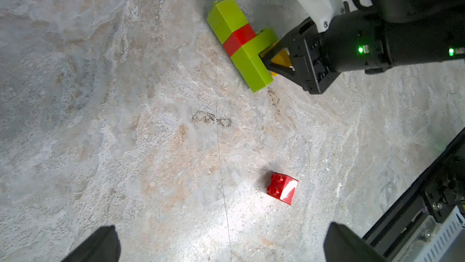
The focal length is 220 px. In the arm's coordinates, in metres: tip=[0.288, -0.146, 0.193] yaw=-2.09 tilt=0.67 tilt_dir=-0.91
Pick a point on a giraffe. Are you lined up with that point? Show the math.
Giraffe: pixel (241, 43)
Going straight down, the gripper lands at: (178, 176)
Error right in the picture ≈ 0.076 m
Error up in the picture ≈ 0.159 m
Picture right, in the arm's axes = (cos(yaw), sin(yaw)) = (cos(-2.09), sin(-2.09)) = (-0.496, -0.868)
Picture up, in the arm's axes = (-sin(yaw), cos(yaw)) = (0.868, -0.496)
Move = error right * picture right + error up * picture up = 0.076 * (-0.496, -0.868) + 0.159 * (0.868, -0.496) = (0.100, -0.145) m
Target = tip + move = (0.288, -0.146) + (0.100, -0.145) = (0.388, -0.291) m
Distance to move = sqrt(0.100^2 + (-0.145)^2) = 0.176 m
Lined up (within 0.02 m)? 0.176 >= 0.02, so no
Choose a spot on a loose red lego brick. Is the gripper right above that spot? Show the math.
Loose red lego brick: pixel (281, 187)
Going straight down, the gripper lands at: (178, 176)
Error right in the picture ≈ 0.131 m
Error up in the picture ≈ -0.016 m
Picture right, in the arm's axes = (cos(yaw), sin(yaw)) = (cos(-2.09), sin(-2.09)) = (-0.496, -0.868)
Picture up, in the arm's axes = (-sin(yaw), cos(yaw)) = (0.868, -0.496)
Move = error right * picture right + error up * picture up = 0.131 * (-0.496, -0.868) + (-0.016) * (0.868, -0.496) = (-0.079, -0.106) m
Target = tip + move = (0.288, -0.146) + (-0.079, -0.106) = (0.209, -0.252) m
Distance to move = sqrt((-0.079)^2 + (-0.106)^2) = 0.132 m
Lined up (within 0.02 m)? 0.132 >= 0.02, so no
